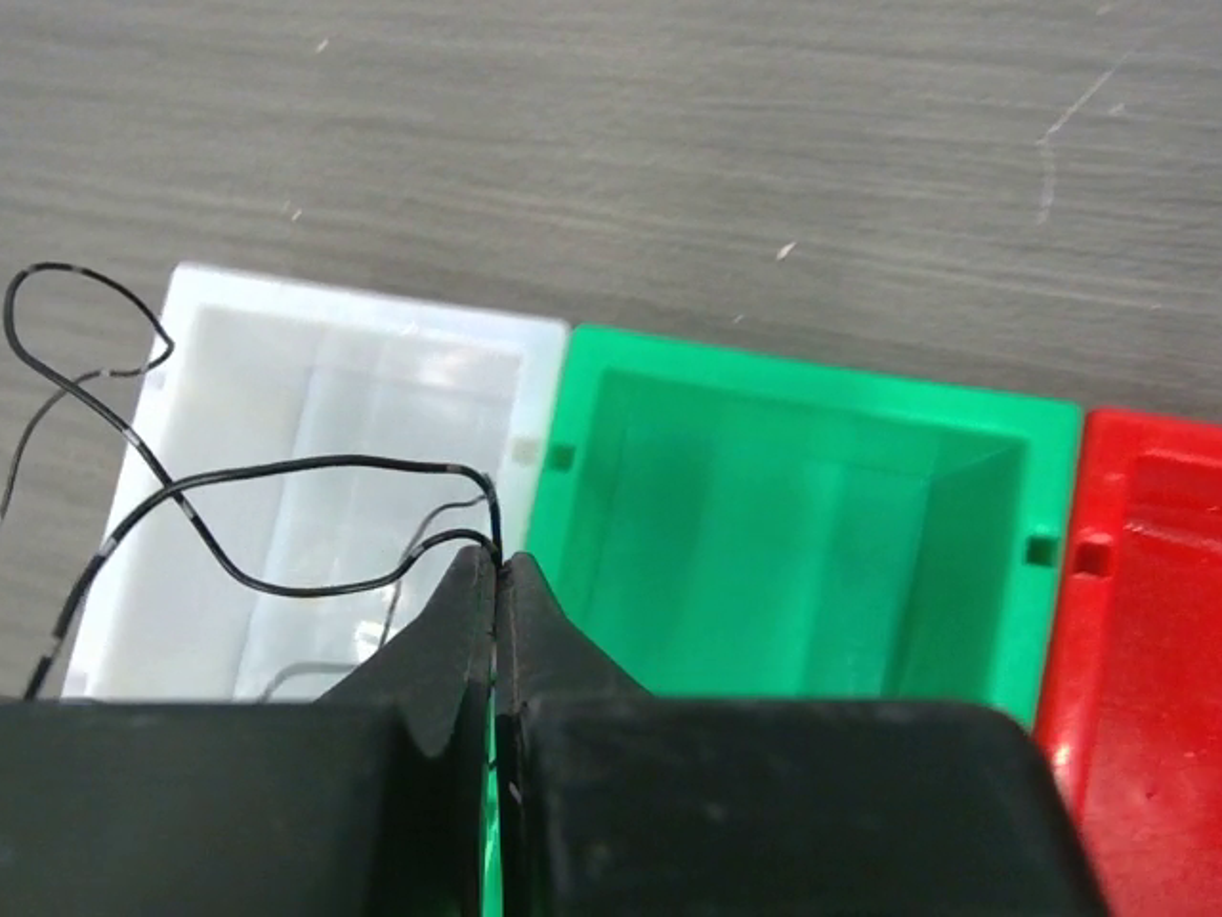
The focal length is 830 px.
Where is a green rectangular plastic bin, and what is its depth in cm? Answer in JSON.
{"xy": [797, 524], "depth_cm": 26.8}
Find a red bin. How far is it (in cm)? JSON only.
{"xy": [1184, 682], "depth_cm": 24.0}
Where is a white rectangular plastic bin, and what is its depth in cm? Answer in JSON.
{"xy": [268, 373], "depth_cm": 27.6}
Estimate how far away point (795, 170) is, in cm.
28.6
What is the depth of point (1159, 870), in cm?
23.5
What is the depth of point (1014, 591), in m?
0.18
